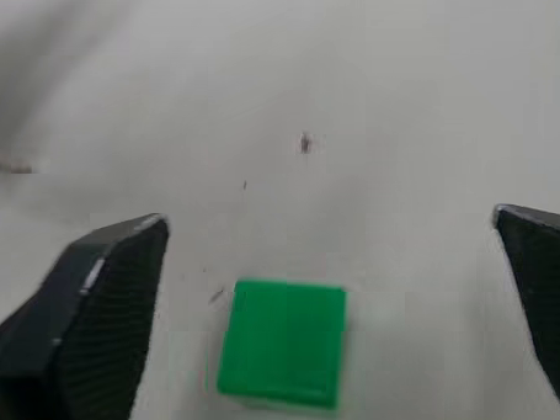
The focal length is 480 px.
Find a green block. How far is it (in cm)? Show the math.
Location: (283, 343)
Endpoints: (276, 405), (287, 281)
Span in pixels = sqrt((287 - 276)**2 + (405 - 281)**2) = 124 px
Actual span ~ 2.9 cm
Distance from the camera = focal length * actual span / span in pixels = 480 * 2.9 / 124 = 11.2 cm
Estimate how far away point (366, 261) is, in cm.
14.5
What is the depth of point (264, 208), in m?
0.161
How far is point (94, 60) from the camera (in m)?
0.206
